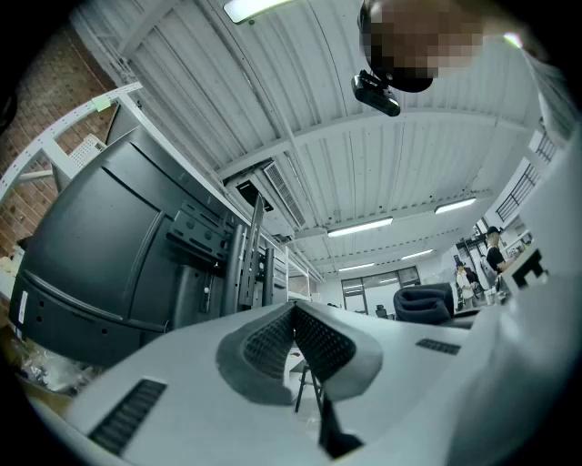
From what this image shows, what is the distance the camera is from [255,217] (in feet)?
2.140

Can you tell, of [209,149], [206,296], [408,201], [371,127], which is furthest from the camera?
[408,201]

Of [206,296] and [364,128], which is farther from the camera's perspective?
[364,128]

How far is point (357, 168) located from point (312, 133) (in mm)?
881

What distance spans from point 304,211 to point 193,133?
6.645 ft

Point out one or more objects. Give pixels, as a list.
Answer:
- large black TV (99,255)

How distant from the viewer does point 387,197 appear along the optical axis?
2065 millimetres

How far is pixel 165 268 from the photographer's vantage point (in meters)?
0.303

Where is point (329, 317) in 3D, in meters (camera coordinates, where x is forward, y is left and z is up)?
(0.080, -0.026, -0.054)

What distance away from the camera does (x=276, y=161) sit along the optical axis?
5.381ft

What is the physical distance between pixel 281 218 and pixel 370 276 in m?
4.180

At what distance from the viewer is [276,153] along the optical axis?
4.520 ft

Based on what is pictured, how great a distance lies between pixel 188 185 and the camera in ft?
1.525

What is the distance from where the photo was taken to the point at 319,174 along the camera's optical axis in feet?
5.858

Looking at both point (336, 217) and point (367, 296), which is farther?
point (367, 296)

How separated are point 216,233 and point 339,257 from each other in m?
4.042

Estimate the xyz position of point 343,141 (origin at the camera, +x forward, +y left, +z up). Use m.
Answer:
(1.391, -0.634, 1.106)

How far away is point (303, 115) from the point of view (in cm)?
117.0
